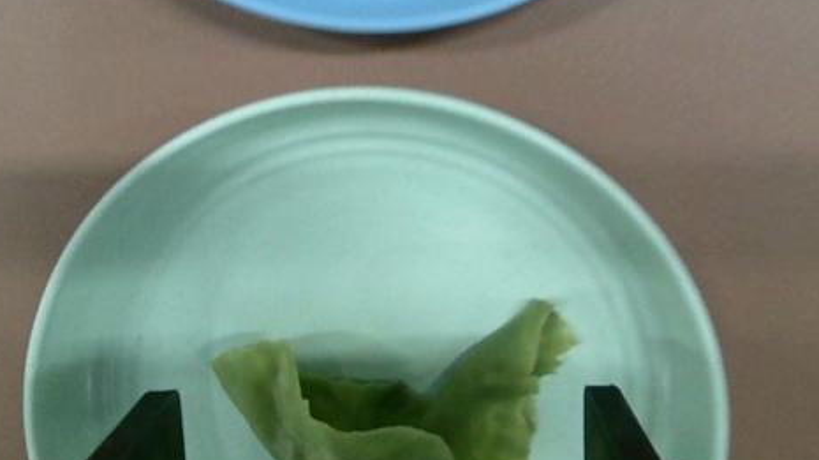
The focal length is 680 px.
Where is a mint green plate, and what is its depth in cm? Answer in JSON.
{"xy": [374, 226], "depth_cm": 19.9}
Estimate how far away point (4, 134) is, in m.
0.208
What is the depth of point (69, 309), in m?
0.188
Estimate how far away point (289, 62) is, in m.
0.200
